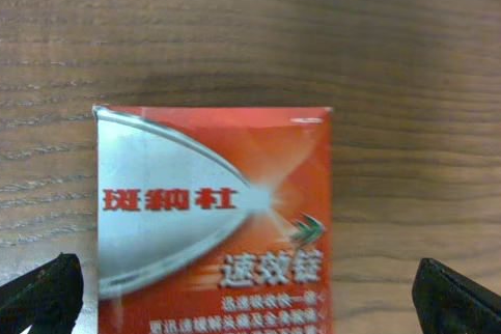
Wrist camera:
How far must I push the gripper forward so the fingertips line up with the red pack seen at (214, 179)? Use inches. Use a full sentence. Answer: The along-axis distance from the fingertips to the red pack seen at (214, 179) works out to 0.4 inches.
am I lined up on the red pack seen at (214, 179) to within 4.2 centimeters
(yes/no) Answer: yes
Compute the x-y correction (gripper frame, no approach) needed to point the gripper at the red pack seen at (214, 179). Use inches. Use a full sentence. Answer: To line the gripper up with the red pack seen at (214, 179) in its own frame, it should move 0.4 inches to the left and 1.1 inches up.
